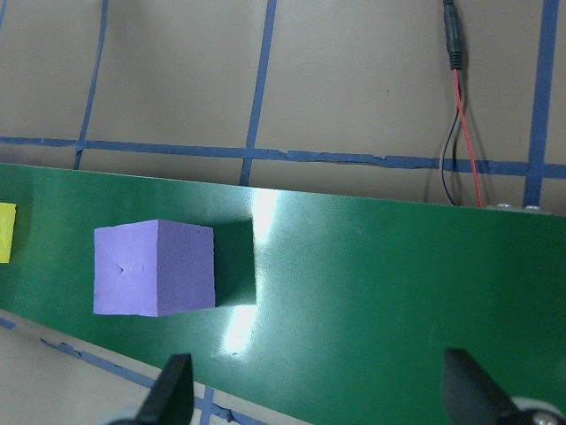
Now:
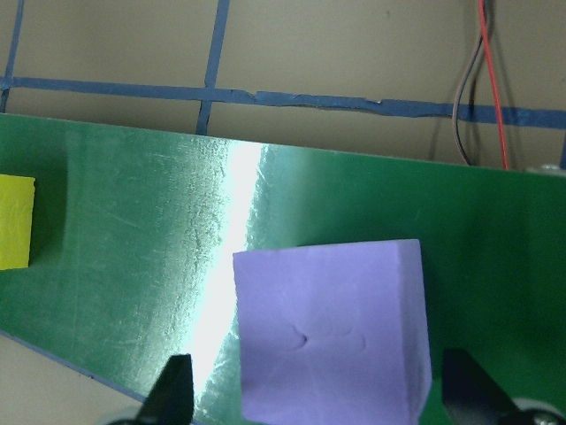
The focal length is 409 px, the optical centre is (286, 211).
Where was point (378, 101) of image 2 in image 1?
[383, 157]
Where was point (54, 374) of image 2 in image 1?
[117, 387]
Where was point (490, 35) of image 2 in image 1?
[465, 108]
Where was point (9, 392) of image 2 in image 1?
[75, 406]
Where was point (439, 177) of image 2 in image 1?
[426, 214]
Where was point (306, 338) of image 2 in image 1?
moved
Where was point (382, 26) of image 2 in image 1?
[384, 101]
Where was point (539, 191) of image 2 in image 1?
[494, 222]
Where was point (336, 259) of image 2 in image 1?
moved
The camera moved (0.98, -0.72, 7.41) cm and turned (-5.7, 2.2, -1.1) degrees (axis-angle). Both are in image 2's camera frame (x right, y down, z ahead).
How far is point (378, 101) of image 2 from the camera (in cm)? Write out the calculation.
In image 1: (383, 157)
Lens distortion: small
Without the rotation = (383, 157) rotated by (5.7, -2.2, 1.1) degrees = (370, 117)
Disparity in y = 117 - 101 = 16 px
Pixels from centre = 117 - 211 = -94 px
Depth = (focal length * move down - pixels from centre * move ahead) / disparity = (409 * (-0.72) - (-94) * 7.41) / 16 = (-294.48 - (-696.54)) / 16 = 402.06 / 16 = 25.1 cm
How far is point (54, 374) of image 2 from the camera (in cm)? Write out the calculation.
In image 1: (117, 387)
Lens distortion: small
Without the rotation = (117, 387) rotated by (5.7, -2.2, 1.1) degrees = (102, 340)
Disparity in x = 102 - 54 = 48 px
Pixels from centre = 102 - 286 = -184 px
Depth = (focal length * move right - pixels from centre * move ahead) / disparity = (409 * 0.98 - (-184) * 7.41) / 48 = (400.82 - (-1363.44)) / 48 = 1764.26 / 48 = 36.8 cm
